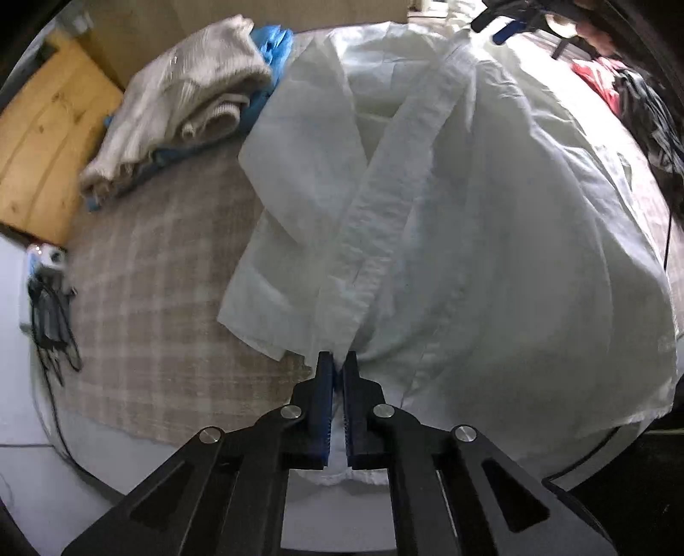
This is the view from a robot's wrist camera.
Looking at the spot at (260, 430) and the spot at (279, 338), what sits nearer the lens is the spot at (260, 430).
Of the spot at (437, 373) and the spot at (146, 340), the more remote from the camera is the spot at (146, 340).
Of the two, the spot at (269, 380) and the spot at (387, 438), the farther is the spot at (269, 380).
A string stretched from the spot at (269, 380) to the spot at (161, 433) would measure 4.2in.
The estimated depth of the spot at (161, 433) from the camera is 5.7in.
The real-world distance between the spot at (437, 373) and the spot at (260, 430) is approximately 4.0in.
